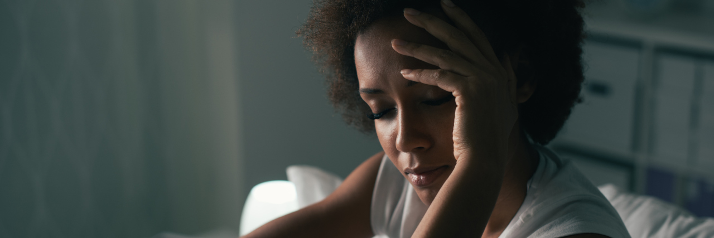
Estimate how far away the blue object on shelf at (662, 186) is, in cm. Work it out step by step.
Edges: (662, 168), (662, 199)
Physical size ≈ 14.4 cm
Apparent size = 199 − 168 = 31 px
Focal length ≈ 520 px
Distance from the camera = focal length × physical size ÷ apparent size = 520 × 14.4 ÷ 31 = 241.5 cm
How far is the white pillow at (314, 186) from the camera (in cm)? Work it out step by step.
Edges: (296, 197), (342, 180)
Physical size ≈ 14.7 cm
Apparent size = √((342 − 296)² + (197 − 180)²) = 49 px
Distance from the camera = focal length × physical size ÷ apparent size = 520 × 14.7 ÷ 49 = 156.0 cm
